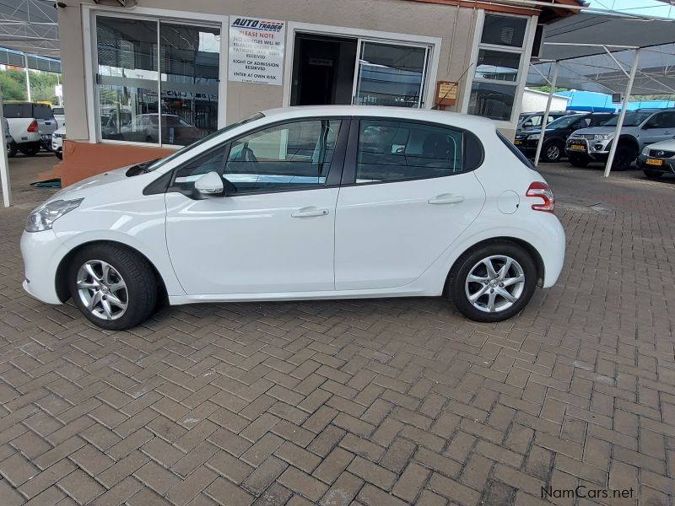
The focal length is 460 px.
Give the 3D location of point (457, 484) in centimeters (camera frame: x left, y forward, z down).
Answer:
(-58, 221, 111)

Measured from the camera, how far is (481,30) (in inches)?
297

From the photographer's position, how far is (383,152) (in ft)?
11.5

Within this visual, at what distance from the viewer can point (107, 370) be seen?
299 cm

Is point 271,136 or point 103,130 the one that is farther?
point 103,130

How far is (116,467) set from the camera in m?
2.24

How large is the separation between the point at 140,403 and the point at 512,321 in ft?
9.61

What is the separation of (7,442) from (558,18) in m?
9.37

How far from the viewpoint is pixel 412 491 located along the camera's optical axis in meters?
2.16

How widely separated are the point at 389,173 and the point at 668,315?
301cm

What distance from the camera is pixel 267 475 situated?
7.29ft

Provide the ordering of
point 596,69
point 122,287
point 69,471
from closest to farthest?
point 69,471, point 122,287, point 596,69

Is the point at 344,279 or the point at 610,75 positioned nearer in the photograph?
the point at 344,279

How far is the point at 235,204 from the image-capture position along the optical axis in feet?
10.7

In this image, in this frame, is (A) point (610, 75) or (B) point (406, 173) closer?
(B) point (406, 173)

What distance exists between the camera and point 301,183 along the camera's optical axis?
11.1 feet

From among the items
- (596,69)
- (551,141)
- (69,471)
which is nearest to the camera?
(69,471)

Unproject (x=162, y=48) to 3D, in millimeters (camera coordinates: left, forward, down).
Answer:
(2867, 7555, -3351)

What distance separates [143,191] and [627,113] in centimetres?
1870

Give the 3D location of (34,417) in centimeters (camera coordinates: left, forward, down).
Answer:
(168, 256, 91)

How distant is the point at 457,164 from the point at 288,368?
1986 millimetres

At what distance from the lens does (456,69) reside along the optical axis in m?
7.71

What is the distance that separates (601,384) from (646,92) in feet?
109
